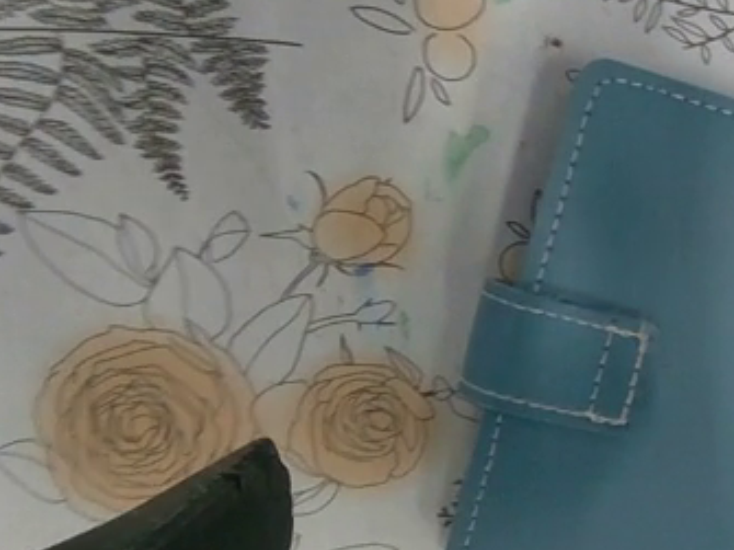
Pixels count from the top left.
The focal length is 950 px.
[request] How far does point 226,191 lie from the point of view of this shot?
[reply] 182 millimetres
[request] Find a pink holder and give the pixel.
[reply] not in this picture
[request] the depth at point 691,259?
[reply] 171 millimetres
